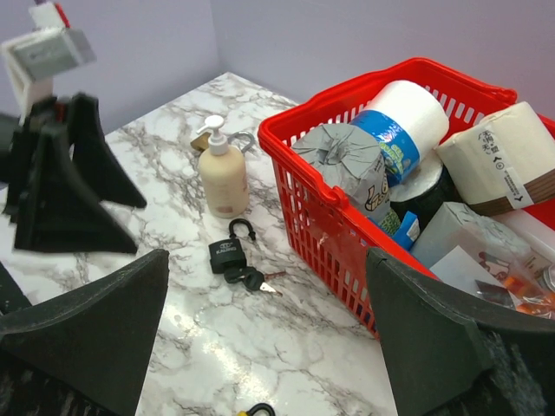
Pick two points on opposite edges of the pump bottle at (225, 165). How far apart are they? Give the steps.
True size ≈ 7.3 cm
Edges: (200, 172), (243, 161)
Apparent size = √((243 - 200)² + (172 - 161)²) = 44 px
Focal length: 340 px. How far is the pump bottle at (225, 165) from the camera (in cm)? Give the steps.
Depth = focal length · true size / apparent size = 340 · 7.3 / 44 = 56.4 cm
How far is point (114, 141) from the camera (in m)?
0.778
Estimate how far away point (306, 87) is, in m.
0.848
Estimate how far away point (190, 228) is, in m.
0.611
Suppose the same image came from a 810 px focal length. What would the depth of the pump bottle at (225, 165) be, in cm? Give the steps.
Depth = focal length · true size / apparent size = 810 · 7.3 / 44 = 134.4 cm
